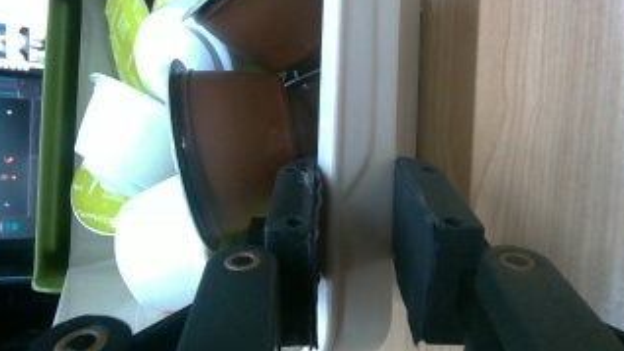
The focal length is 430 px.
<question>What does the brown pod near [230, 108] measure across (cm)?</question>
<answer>~2.5 centimetres</answer>
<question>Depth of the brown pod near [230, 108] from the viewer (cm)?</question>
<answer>~9.0 centimetres</answer>
